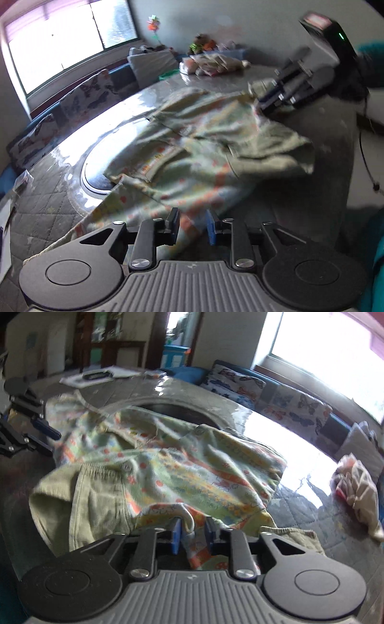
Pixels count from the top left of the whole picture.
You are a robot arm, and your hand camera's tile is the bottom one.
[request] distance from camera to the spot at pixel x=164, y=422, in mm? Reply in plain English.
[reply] From the lens, the spot at pixel x=164, y=422 is about 313mm away.
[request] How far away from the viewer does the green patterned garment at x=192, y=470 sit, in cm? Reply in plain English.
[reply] The distance between the lens and the green patterned garment at x=192, y=470 is 24.7cm.
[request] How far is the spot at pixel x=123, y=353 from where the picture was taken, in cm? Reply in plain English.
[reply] Relative to the camera, the spot at pixel x=123, y=353 sits at a depth of 235.5cm.
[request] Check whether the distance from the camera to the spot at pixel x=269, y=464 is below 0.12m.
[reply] No.
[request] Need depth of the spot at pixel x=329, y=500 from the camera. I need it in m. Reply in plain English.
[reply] The spot at pixel x=329, y=500 sits 0.289m from the camera.
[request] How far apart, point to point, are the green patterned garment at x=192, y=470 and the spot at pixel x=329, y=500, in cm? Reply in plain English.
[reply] The distance of the green patterned garment at x=192, y=470 from the spot at pixel x=329, y=500 is about 29.4cm.
